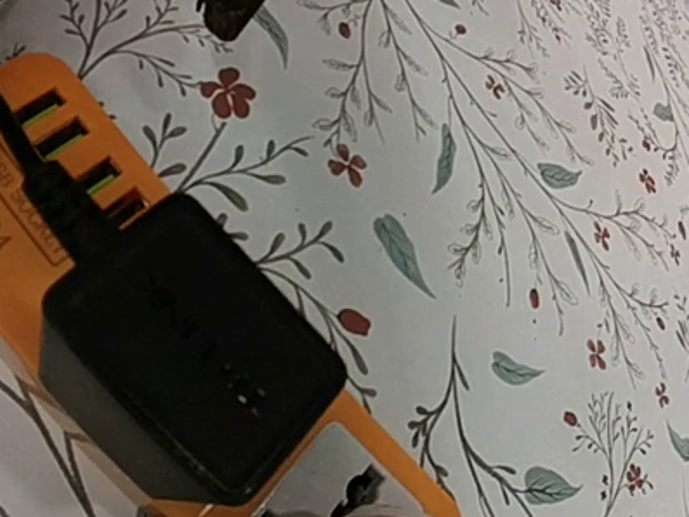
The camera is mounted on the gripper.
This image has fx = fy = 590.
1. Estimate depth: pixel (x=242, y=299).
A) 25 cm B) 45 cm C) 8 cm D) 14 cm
C) 8 cm
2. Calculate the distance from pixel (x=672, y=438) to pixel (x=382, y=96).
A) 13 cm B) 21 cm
B) 21 cm
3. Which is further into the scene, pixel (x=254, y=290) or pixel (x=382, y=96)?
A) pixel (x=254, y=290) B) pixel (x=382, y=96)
B) pixel (x=382, y=96)
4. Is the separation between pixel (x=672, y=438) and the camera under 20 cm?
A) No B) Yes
A) No
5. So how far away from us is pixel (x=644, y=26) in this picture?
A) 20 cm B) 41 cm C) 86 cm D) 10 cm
B) 41 cm
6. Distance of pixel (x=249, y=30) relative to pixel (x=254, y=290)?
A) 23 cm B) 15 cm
B) 15 cm
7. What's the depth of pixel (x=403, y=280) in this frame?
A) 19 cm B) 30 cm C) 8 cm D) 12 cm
A) 19 cm
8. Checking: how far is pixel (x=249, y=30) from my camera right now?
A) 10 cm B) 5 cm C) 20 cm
C) 20 cm
